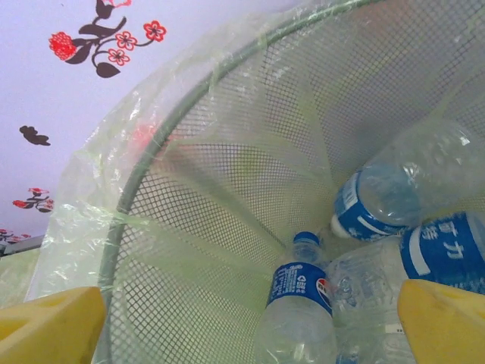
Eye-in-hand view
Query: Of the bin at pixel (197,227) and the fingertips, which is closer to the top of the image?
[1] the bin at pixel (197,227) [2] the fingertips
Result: [1]
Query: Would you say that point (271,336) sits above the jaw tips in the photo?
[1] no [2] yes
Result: [1]
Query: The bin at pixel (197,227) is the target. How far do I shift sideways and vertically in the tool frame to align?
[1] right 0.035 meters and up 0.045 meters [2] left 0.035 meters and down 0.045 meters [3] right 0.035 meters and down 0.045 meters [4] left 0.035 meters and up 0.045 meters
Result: [2]
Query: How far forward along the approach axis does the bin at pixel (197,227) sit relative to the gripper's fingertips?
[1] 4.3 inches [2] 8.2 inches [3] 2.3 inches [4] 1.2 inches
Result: [1]
